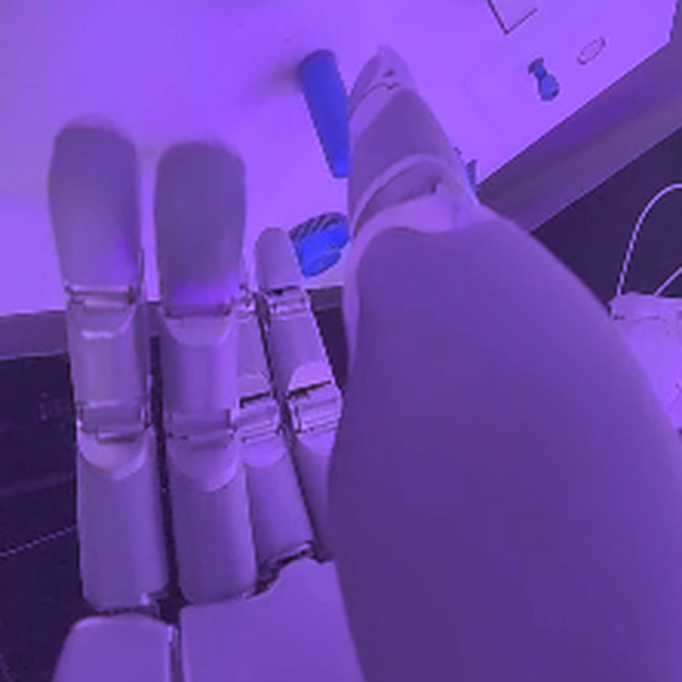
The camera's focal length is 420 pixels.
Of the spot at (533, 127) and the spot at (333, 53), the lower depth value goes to the spot at (333, 53).
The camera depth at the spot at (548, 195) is 0.539m.
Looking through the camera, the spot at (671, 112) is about 0.428m away.
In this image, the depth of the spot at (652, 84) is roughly 0.322m.
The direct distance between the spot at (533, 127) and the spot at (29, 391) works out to 0.861m.
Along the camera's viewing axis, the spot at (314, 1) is 0.135m out.
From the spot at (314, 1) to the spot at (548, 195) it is 0.516m.
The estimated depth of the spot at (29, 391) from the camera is 0.667m.
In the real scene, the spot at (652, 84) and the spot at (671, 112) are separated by 0.179m, point to point.
